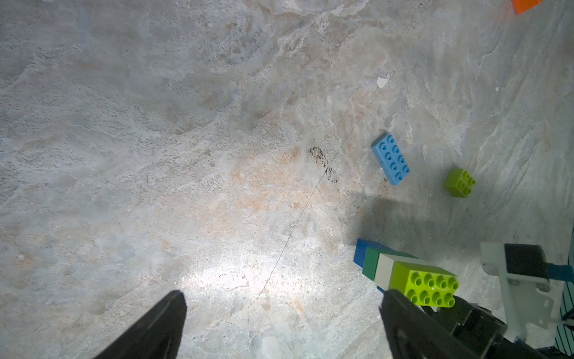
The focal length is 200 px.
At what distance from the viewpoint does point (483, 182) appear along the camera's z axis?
357 millimetres

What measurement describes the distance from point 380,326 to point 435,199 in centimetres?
20.5

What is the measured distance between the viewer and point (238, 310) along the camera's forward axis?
0.244 meters

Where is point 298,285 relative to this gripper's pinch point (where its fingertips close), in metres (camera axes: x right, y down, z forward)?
(0.020, 0.075, 0.169)

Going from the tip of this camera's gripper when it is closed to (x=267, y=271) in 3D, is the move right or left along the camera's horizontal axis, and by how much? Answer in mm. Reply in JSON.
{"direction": "left", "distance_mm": 21}

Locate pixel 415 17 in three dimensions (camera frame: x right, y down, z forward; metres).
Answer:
(0.195, -0.229, 0.298)

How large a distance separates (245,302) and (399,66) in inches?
14.52

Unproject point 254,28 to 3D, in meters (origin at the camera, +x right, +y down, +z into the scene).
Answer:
(-0.034, -0.168, 0.233)

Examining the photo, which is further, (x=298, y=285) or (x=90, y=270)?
(x=298, y=285)

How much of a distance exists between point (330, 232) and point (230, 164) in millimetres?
155

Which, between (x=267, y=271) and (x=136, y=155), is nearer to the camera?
(x=136, y=155)

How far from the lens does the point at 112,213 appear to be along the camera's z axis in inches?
8.01

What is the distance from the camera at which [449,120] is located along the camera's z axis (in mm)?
327

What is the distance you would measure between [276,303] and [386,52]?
1.160 ft

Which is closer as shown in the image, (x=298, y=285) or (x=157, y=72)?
(x=157, y=72)

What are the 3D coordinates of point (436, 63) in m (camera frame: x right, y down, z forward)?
(0.238, -0.174, 0.313)

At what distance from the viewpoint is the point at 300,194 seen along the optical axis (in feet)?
0.851

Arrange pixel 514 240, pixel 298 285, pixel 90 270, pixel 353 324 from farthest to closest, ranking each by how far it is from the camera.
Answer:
pixel 514 240 > pixel 353 324 > pixel 298 285 > pixel 90 270

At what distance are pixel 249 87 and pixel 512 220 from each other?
0.530m

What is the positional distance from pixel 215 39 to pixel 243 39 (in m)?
0.030

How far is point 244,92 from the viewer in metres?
0.233

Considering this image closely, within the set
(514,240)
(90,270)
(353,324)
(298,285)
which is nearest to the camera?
(90,270)

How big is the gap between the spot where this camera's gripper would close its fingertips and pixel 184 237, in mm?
169

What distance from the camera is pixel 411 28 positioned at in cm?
29.7

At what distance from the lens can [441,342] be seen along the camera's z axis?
0.064 meters

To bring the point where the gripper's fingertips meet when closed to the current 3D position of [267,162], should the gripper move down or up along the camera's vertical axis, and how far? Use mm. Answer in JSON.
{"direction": "up", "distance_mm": 74}

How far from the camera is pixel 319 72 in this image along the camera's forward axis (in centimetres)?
25.9
